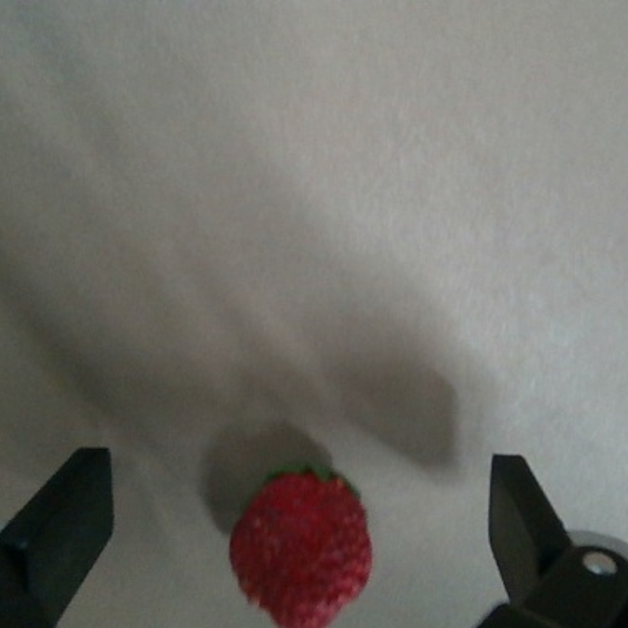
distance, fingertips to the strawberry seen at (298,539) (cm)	2.5
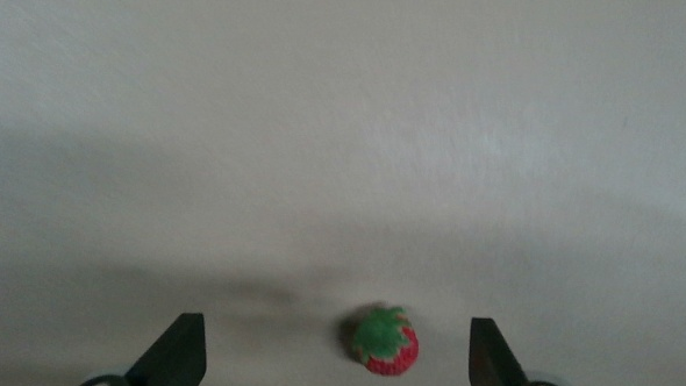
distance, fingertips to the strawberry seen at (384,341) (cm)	5.6
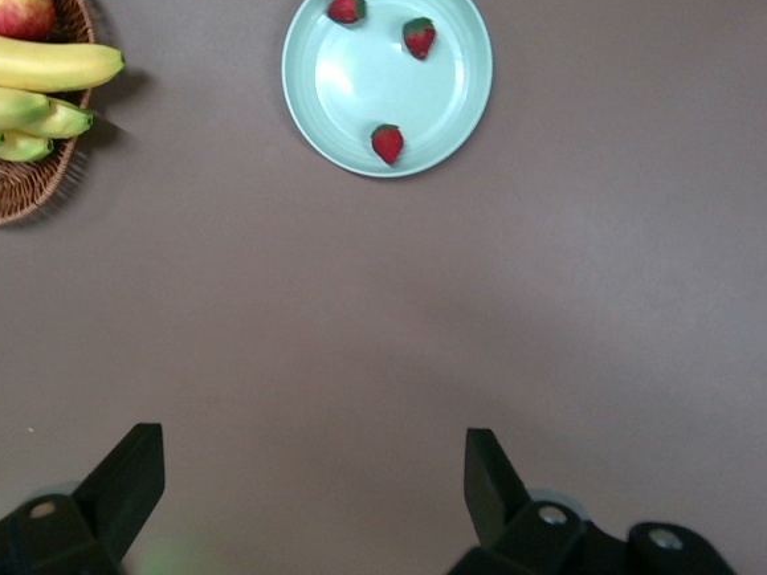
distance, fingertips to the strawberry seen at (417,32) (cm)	41.8
